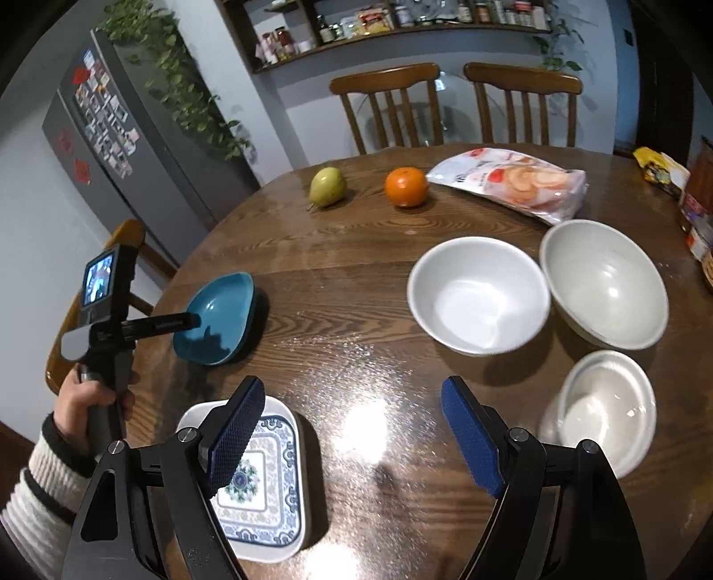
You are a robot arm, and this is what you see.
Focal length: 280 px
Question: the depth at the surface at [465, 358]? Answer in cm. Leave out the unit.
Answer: 21.3

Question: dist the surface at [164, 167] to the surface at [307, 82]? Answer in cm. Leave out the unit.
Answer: 73.9

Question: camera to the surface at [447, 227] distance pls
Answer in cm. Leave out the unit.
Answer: 31.0

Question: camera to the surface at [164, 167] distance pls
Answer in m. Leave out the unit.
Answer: 0.782

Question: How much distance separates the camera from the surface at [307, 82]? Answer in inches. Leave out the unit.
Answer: 37.4

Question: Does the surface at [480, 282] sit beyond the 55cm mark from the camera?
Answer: No.

